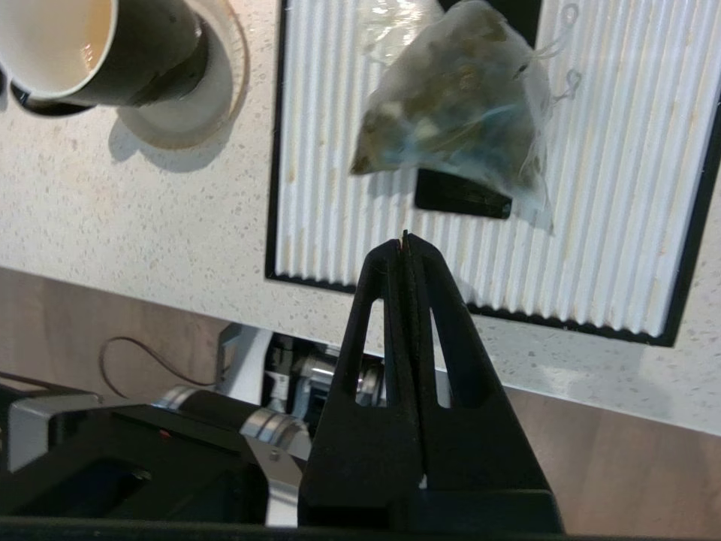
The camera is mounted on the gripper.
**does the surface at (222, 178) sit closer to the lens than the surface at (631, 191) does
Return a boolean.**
False

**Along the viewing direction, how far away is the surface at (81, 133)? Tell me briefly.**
37.3 centimeters from the camera.

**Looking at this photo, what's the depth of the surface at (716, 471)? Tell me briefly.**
About 103.1 centimeters.

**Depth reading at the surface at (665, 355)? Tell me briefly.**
Somewhere near 27.7 centimeters.

